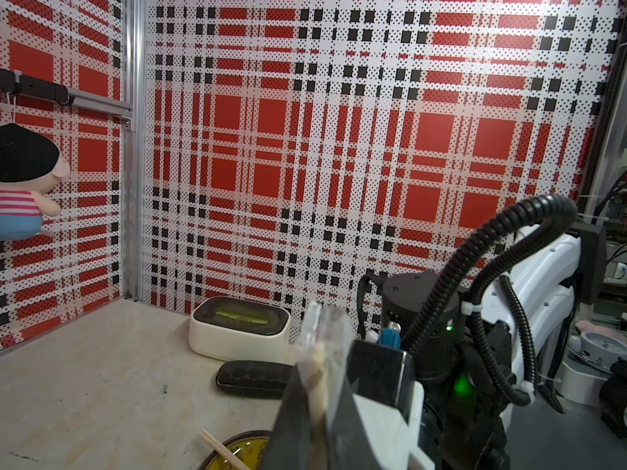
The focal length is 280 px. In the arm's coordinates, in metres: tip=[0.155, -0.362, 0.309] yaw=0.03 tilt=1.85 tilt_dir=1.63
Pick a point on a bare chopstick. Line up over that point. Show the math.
Bare chopstick: at (215, 444)
Going straight down, the gripper lands at: (315, 376)
Gap right in the image ≈ -0.095 m
Gap up in the image ≈ 0.226 m, ignoring height (the point only appears below the landing spot because of the viewpoint)
Image right, in the arm's axes = (cos(yaw), sin(yaw)) = (cos(0.03), sin(0.03)) = (1.000, 0.030)
Image up, in the arm's axes = (-sin(yaw), cos(yaw)) = (-0.030, 1.000)
Move = gap right × image right + gap up × image up = -0.095 × (1.000, 0.030) + 0.226 × (-0.030, 1.000) = (-0.102, 0.223) m
Target = tip + move = (0.155, -0.362) + (-0.102, 0.223) = (0.053, -0.139) m
Distance to move = √((-0.102)² + 0.223²) = 0.245 m
Lined up to begin with (within 0.02 m)? 0.245 ≥ 0.02, so no
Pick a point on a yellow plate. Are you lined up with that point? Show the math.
Yellow plate: at (246, 444)
Going straight down, the gripper lands at: (315, 376)
Gap right in the image ≈ -0.058 m
Gap up in the image ≈ 0.240 m, ignoring height (the point only appears below the landing spot because of the viewpoint)
Image right, in the arm's axes = (cos(yaw), sin(yaw)) = (cos(0.03), sin(0.03)) = (1.000, 0.030)
Image up, in the arm's axes = (-sin(yaw), cos(yaw)) = (-0.030, 1.000)
Move = gap right × image right + gap up × image up = -0.058 × (1.000, 0.030) + 0.240 × (-0.030, 1.000) = (-0.065, 0.238) m
Target = tip + move = (0.155, -0.362) + (-0.065, 0.238) = (0.090, -0.124) m
Distance to move = √((-0.065)² + 0.238²) = 0.247 m
Lined up (within 0.02 m)? 0.247 ≥ 0.02, so no
